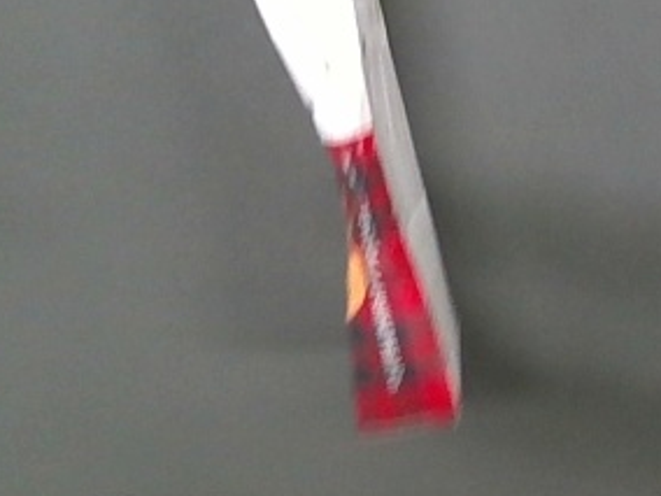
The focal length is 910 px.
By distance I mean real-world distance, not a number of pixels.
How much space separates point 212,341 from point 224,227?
0.200 feet

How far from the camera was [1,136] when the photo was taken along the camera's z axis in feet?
1.52

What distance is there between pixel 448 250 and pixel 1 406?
0.25 metres

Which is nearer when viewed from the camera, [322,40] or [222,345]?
[322,40]

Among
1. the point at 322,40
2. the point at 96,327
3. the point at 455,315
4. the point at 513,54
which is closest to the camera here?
the point at 322,40

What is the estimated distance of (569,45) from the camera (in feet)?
1.33

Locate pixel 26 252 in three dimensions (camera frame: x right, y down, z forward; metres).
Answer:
(-0.150, 0.002, 0.479)

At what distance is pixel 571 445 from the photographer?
1.502ft

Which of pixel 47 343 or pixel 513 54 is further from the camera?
pixel 47 343

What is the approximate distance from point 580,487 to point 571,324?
91mm

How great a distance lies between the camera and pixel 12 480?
517 mm

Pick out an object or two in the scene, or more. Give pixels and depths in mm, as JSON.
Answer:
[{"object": "box", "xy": [340, 147], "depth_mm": 327}]

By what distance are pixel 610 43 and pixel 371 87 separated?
0.14 meters

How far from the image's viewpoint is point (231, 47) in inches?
17.02

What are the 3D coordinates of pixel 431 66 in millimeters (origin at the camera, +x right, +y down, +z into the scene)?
(48, -85, 418)

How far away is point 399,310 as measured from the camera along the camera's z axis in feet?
1.14

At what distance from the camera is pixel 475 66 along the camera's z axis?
1.360 feet

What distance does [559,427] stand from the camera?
1.497ft
